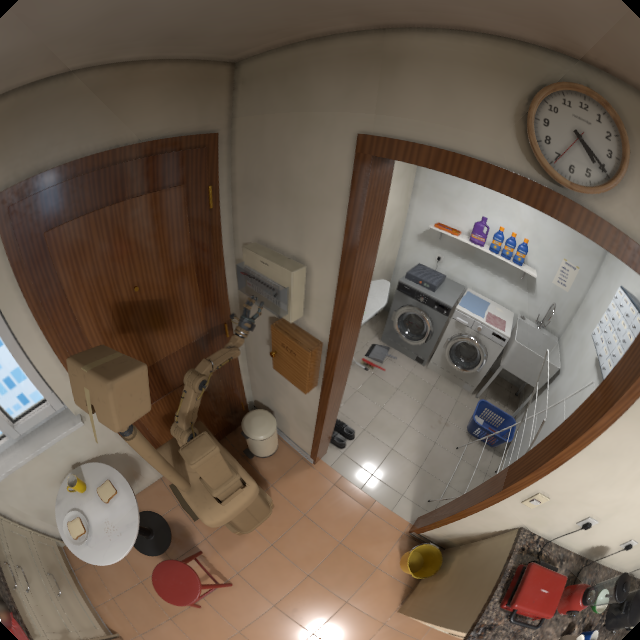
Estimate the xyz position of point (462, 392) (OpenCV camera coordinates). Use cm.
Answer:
(154.8, 78.7, 252.2)

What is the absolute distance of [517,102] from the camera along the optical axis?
1.021 ft

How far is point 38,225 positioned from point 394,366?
2.987 meters

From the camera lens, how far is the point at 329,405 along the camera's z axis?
132.4cm

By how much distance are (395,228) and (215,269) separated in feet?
6.919

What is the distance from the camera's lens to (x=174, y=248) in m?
0.965

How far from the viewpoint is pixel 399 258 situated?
3065 mm

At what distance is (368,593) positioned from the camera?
1065mm

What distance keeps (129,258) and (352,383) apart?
219.9cm

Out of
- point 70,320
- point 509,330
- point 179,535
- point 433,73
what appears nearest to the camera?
point 433,73

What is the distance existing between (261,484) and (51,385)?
5.076 feet

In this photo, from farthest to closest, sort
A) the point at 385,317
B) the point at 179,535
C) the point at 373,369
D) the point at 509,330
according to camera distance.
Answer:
the point at 385,317, the point at 373,369, the point at 509,330, the point at 179,535

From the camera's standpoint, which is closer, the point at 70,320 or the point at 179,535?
the point at 70,320

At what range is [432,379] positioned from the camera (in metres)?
2.651

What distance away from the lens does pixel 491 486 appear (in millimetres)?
862

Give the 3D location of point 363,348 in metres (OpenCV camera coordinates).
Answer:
(0.490, 0.321, 2.951)

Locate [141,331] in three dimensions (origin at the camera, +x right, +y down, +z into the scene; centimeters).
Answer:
(-80.0, 5.2, 100.2)

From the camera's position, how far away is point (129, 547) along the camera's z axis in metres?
0.674

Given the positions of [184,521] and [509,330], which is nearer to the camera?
[184,521]

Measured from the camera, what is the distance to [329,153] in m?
0.692

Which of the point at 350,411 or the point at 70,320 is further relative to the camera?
the point at 350,411

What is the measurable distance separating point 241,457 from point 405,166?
2.985 meters

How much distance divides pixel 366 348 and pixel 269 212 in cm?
223.1
